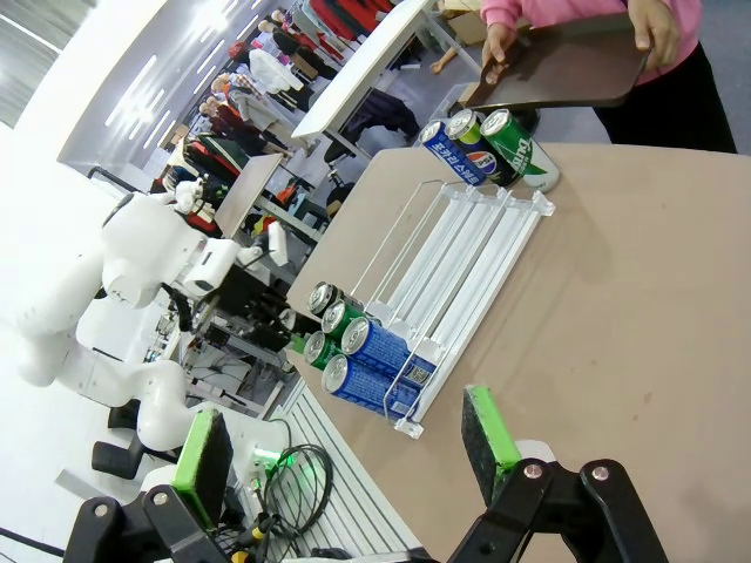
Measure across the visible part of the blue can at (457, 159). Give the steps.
Physical span ≈ 13.7 cm
Opposite edges: (426, 127), (481, 183)
Apparent span = √((481 - 426)² + (183 - 127)²) = 78 px
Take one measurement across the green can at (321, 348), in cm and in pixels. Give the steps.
Physical span ≈ 4.6 cm
Opposite edges: (308, 362), (330, 339)
Apparent span = √((330 - 308)² + (362 - 339)²) = 32 px
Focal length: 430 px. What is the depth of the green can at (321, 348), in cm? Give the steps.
Distance = focal length · physical span / apparent span = 430 · 4.6 / 32 = 61.8 cm
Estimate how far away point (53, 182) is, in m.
3.29
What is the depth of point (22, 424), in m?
2.36
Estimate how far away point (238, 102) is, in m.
4.51
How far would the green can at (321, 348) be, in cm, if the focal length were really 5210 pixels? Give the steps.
Distance = focal length · physical span / apparent span = 5210 · 4.6 / 32 = 748.9 cm
